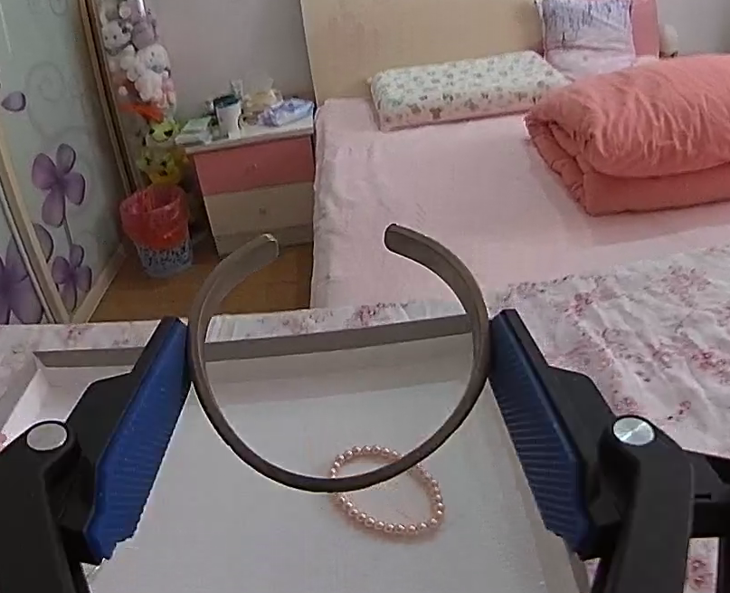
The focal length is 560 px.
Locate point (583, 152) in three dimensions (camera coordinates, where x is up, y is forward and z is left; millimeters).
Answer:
(291, 1105, -473)

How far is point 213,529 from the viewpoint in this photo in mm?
270

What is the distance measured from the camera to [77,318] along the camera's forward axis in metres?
1.732

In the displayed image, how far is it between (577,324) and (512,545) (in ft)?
0.593

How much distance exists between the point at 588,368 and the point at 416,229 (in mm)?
863

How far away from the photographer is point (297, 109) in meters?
1.963

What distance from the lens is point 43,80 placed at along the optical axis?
1.558 metres

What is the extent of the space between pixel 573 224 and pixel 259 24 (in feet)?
4.951

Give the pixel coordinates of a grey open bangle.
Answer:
[305, 462]

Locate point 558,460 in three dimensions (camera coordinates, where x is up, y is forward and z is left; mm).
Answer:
(-27, 83, -31)

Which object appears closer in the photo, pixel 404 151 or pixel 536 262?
pixel 536 262

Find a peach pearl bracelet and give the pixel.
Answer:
(388, 503)

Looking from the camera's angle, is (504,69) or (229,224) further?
(229,224)

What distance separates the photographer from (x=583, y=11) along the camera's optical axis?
1803 mm

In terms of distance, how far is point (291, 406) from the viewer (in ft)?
1.132

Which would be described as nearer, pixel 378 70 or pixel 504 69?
pixel 504 69

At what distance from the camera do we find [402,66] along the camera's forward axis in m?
1.997

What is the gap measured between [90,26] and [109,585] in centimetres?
223.8

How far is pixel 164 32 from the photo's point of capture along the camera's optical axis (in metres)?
1.942
